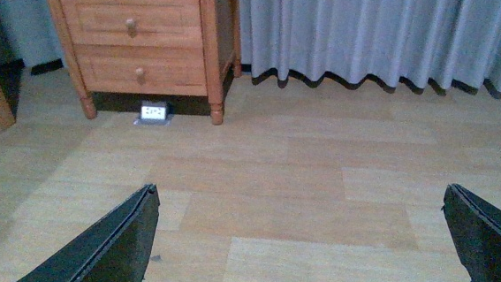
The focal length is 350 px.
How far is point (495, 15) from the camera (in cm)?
109.5
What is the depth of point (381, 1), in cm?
113.2
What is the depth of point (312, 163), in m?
0.95
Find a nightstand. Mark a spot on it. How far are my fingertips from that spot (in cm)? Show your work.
Where the fingertips would meet: at (298, 197), depth: about 10.0 cm
Nightstand: at (145, 14), depth: about 89.3 cm
Forward = object depth - fingertip depth = 89.3 - 10.0 = 79.3 cm
Right of the fingertips: about -32.7 cm
Down from the fingertips: about -28.7 cm
Total distance = sqrt(forward^2 + right^2 + down^2) = sqrt(79.3^2 + (-32.7)^2 + (-28.7)^2) = 90.5 cm
